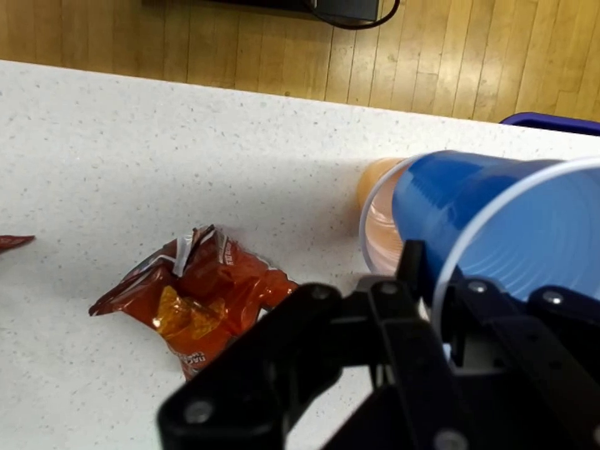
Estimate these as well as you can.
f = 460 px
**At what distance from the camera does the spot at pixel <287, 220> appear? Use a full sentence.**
Looking through the camera, the spot at pixel <287, 220> is about 0.379 m away.

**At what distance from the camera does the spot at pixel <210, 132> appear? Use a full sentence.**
Looking through the camera, the spot at pixel <210, 132> is about 0.360 m away.

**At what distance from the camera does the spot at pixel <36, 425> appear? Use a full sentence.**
Looking through the camera, the spot at pixel <36, 425> is about 0.420 m away.

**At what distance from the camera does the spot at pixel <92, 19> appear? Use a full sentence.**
Looking through the camera, the spot at pixel <92, 19> is about 1.117 m away.

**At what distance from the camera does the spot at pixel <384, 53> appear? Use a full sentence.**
Looking through the camera, the spot at pixel <384, 53> is about 1.162 m away.

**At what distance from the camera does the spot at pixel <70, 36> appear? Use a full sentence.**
Looking through the camera, the spot at pixel <70, 36> is about 1.125 m away.

